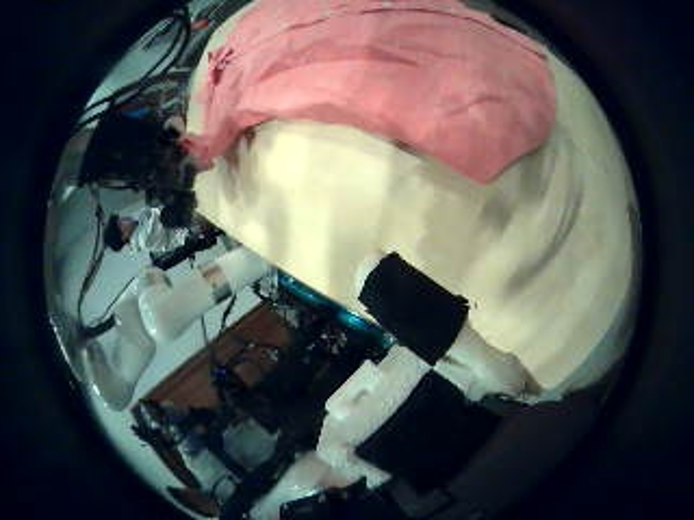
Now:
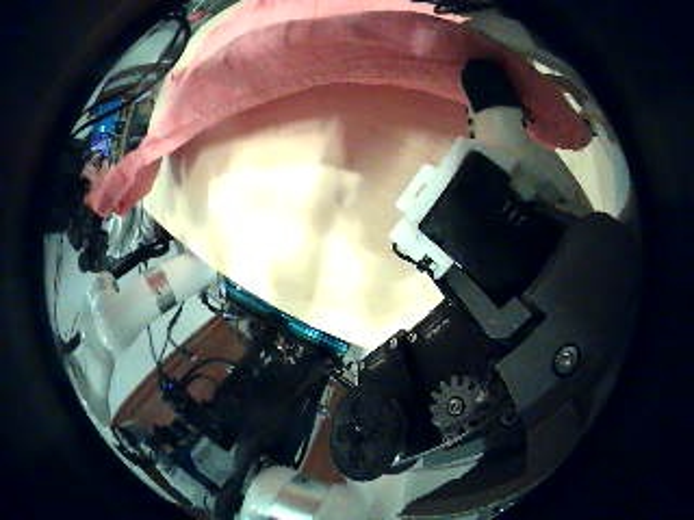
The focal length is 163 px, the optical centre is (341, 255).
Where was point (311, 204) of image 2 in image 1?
[372, 203]
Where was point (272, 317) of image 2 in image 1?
[322, 307]
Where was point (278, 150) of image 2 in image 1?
[336, 151]
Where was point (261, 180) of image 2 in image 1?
[320, 180]
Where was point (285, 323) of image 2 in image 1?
[334, 314]
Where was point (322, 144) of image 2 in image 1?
[381, 145]
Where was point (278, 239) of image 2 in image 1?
[338, 236]
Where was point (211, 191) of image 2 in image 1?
[266, 190]
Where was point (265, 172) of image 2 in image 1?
[324, 172]
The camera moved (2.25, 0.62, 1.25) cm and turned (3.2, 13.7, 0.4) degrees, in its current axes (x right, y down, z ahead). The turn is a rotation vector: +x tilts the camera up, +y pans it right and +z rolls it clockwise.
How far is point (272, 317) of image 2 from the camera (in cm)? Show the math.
Match in image 1: (322, 307)
Lens distortion: small
Corrected for the turn = (322, 307) rotated by (-3.2, -13.7, -0.4) degrees = (280, 321)
Shift in x = 280 - 272 = 8 px, too small to triangulate
Estimated depth ~ 33.0 cm
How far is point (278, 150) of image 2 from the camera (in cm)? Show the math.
Match in image 1: (336, 151)
Lens distortion: too large to triangulate
Estimated depth ~ 14.7 cm
